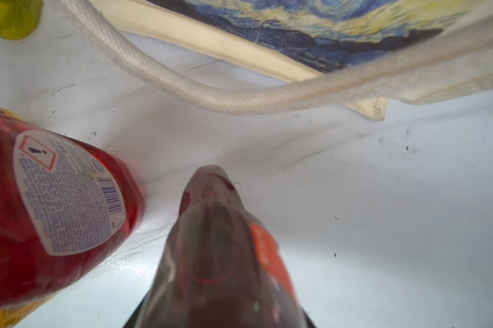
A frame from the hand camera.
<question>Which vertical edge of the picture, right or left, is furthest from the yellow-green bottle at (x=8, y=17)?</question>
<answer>right</answer>
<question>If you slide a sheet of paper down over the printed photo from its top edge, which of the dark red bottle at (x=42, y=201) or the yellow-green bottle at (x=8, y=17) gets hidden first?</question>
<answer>the yellow-green bottle</answer>
